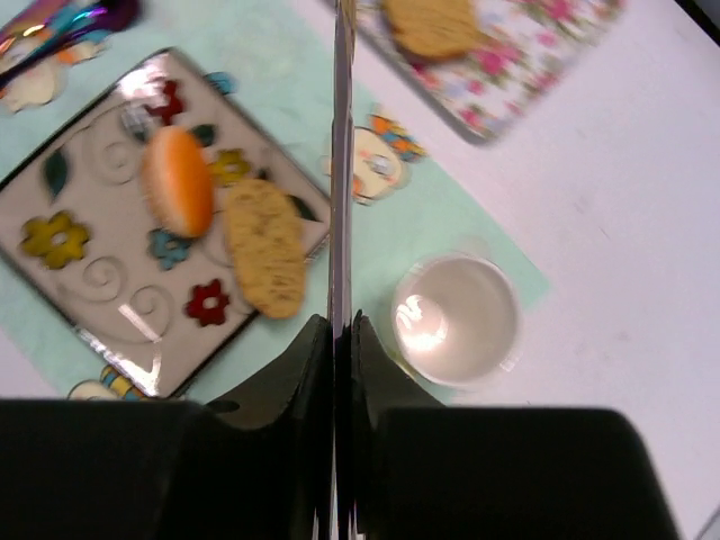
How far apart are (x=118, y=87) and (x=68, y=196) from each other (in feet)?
0.320

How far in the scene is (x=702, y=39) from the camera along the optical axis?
439mm

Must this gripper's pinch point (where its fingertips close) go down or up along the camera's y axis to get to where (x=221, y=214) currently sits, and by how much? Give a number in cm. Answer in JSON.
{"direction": "up", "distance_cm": 6.8}

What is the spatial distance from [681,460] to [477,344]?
278 millimetres

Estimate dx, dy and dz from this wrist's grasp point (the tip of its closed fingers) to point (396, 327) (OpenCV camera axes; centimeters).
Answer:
(2.8, 1.4, 11.4)

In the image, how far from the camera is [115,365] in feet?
1.122

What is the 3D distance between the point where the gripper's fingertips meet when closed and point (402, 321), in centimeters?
12.2

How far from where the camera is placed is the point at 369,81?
396 mm

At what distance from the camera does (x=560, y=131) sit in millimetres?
412

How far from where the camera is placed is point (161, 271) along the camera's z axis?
353 mm

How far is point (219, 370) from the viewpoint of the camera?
1.169 ft

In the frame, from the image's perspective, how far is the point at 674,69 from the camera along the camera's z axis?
432 mm

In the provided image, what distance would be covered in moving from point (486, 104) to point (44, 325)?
0.422m

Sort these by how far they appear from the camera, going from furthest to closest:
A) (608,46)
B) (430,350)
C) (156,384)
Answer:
1. (608,46)
2. (156,384)
3. (430,350)

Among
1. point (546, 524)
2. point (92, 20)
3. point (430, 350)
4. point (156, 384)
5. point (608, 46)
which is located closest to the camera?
point (546, 524)

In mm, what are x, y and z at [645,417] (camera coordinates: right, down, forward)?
(257, 127, 393)

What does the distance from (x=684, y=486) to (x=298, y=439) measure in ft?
1.535

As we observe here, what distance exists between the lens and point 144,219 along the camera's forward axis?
355mm

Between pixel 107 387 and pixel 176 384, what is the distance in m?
0.060

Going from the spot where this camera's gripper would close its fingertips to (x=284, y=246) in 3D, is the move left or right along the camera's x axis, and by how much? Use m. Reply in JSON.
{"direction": "left", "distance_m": 0.052}

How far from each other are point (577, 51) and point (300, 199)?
30.3 centimetres

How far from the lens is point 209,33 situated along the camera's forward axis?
1.261 feet

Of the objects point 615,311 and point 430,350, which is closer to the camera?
point 430,350

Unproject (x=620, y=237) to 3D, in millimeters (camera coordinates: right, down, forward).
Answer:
(243, -36, 408)

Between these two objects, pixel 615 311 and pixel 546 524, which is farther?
pixel 615 311

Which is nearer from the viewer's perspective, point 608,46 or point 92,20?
point 92,20

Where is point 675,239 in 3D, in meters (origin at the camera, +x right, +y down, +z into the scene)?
(0.300, -0.036, 0.415)
